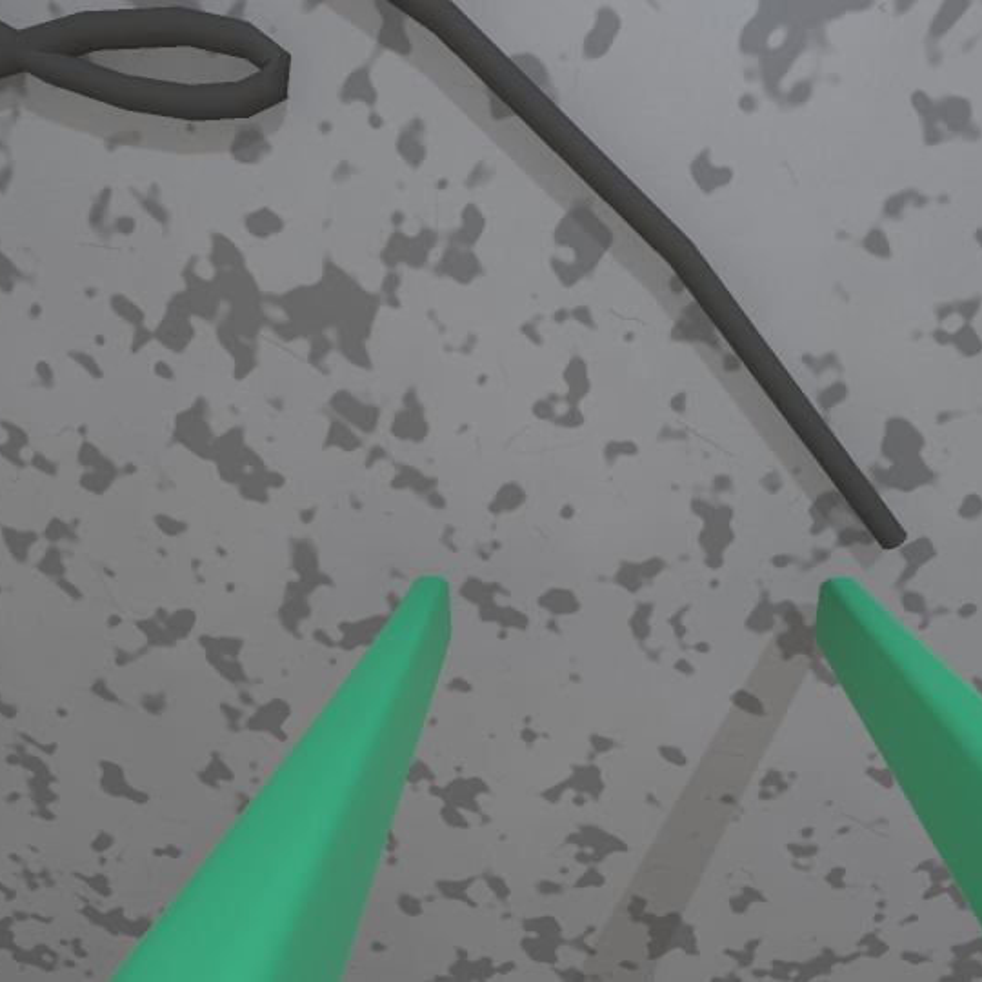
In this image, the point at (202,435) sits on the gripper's left.
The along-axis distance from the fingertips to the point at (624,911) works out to 0.9 cm.
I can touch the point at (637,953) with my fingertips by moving 0.4 cm to the right, 9.8 cm down and 0.9 cm forward.
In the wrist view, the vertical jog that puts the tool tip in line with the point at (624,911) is 8.4 cm down.
